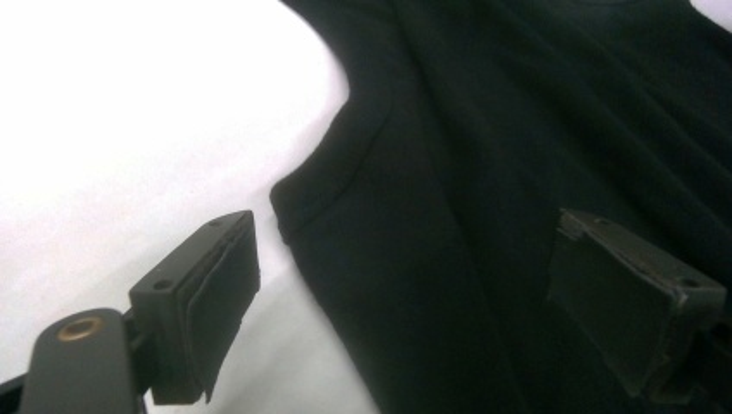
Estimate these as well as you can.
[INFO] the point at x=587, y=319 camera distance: 3 inches
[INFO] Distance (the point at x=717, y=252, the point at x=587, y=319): 5 inches
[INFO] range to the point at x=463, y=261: 5 inches
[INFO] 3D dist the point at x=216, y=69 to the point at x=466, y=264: 5 inches
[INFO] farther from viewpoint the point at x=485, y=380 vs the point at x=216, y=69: the point at x=216, y=69
